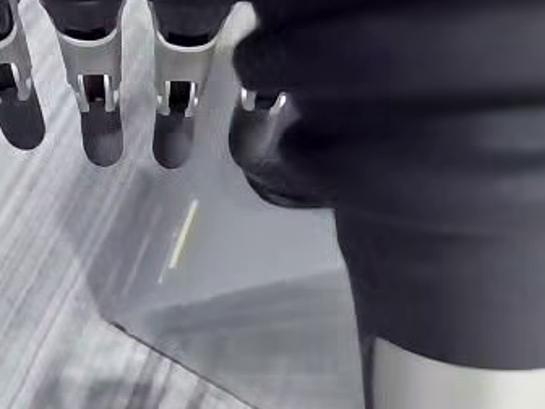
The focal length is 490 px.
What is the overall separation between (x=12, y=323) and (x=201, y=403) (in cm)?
26.5

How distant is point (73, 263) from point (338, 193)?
58.5cm

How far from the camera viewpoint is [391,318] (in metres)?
0.07

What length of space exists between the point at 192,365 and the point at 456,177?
627 millimetres

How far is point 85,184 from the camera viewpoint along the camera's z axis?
2.030ft

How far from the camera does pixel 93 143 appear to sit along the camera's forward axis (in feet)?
0.55

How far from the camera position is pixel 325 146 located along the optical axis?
0.06m

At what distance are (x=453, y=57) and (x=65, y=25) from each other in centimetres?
10.6

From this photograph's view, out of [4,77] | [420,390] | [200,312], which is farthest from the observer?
[200,312]

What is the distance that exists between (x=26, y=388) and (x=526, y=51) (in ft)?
1.98

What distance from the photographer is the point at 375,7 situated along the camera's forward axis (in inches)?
2.00

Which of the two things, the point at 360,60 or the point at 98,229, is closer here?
the point at 360,60

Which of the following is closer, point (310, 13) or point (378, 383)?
point (310, 13)

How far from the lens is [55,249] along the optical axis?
0.58 metres

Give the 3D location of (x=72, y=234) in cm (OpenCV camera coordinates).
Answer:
(-25.4, 3.8, 59.2)

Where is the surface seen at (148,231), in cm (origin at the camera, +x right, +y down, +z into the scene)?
(-16.9, 3.6, 65.1)

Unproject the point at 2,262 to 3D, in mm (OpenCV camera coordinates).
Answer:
(-319, 68, 539)

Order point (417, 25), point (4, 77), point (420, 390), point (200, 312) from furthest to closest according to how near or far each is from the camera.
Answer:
point (200, 312)
point (4, 77)
point (420, 390)
point (417, 25)

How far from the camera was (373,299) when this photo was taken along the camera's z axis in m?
0.07

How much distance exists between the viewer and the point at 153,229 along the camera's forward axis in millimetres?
657

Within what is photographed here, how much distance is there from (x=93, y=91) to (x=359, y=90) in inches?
4.82

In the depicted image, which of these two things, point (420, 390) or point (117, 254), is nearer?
point (420, 390)

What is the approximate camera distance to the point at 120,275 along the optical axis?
0.61 m
